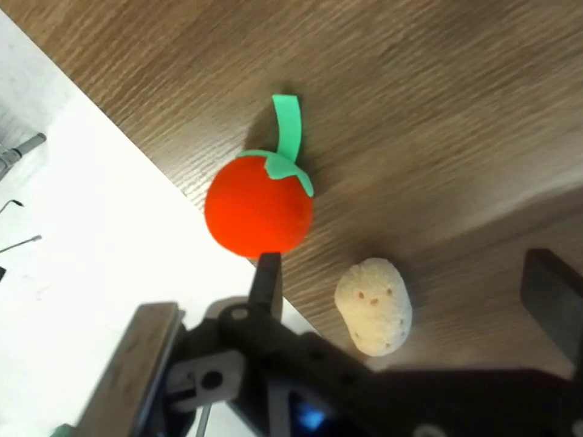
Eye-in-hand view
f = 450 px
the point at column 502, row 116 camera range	18.6 cm
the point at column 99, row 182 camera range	125.2 cm
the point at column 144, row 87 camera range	22.9 cm
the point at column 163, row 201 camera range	123.8 cm
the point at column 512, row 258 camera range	22.5 cm
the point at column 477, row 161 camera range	20.1 cm
